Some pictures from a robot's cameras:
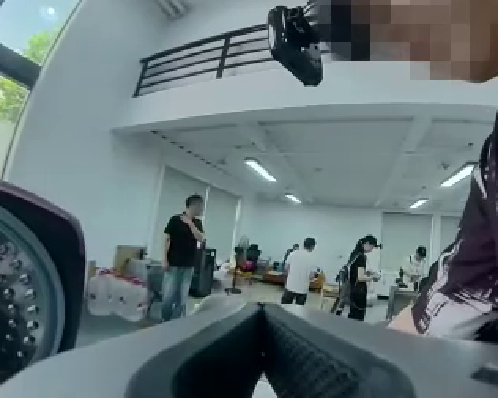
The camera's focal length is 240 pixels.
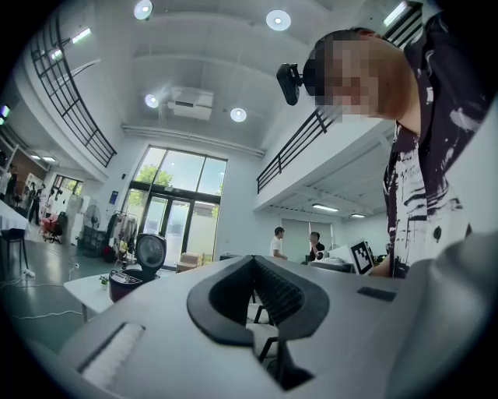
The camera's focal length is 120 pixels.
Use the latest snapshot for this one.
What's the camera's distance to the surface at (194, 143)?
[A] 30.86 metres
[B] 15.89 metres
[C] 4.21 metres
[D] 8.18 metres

[C] 4.21 metres

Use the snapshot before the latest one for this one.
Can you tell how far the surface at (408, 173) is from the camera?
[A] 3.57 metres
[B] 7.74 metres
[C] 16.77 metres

[A] 3.57 metres

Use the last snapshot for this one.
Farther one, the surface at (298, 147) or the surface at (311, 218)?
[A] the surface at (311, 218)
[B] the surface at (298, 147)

[A] the surface at (311, 218)

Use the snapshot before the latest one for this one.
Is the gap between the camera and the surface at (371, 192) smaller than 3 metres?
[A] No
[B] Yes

[A] No

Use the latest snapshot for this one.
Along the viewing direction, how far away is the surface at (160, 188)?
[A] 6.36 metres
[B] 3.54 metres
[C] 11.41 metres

[B] 3.54 metres

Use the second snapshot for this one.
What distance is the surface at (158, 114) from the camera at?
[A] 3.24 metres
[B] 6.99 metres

[A] 3.24 metres

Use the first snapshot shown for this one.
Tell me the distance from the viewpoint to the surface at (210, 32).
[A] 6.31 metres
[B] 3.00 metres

[B] 3.00 metres

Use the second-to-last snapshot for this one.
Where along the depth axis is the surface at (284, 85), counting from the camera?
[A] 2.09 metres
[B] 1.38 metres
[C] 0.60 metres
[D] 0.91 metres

[A] 2.09 metres

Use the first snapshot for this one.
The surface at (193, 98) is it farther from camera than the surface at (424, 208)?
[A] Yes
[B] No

[B] No

